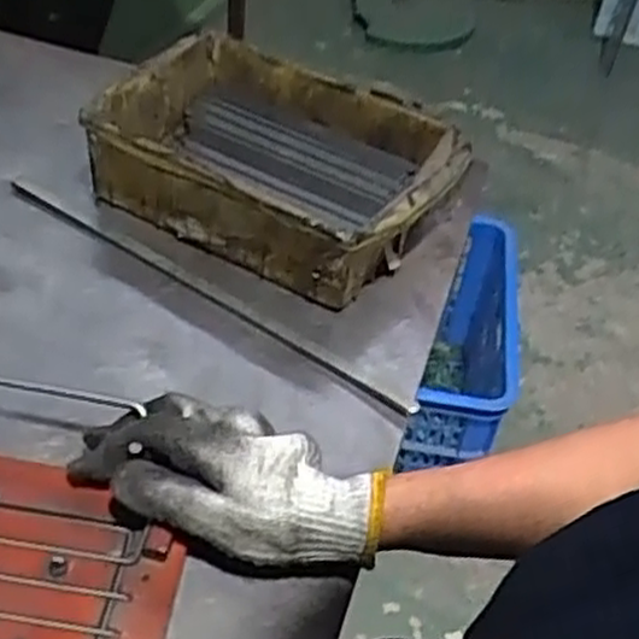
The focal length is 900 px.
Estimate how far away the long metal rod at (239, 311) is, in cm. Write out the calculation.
Edge pixels: (12, 179), (414, 410)
Real span: about 33.4 cm
Span in the image = sqrt((414 - 12)^2 + (410 - 179)^2) = 464 px
Distance = focal length * real span / span in the image = 900 * 33.4 / 464 = 64.8 cm
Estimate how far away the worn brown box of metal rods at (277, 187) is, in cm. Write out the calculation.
Edge pixels: (82, 109), (401, 258)
Real span: about 27.5 cm
Span in the image = sqrt((401 - 82)^2 + (258 - 109)^2) = 352 px
Distance = focal length * real span / span in the image = 900 * 27.5 / 352 = 70.3 cm
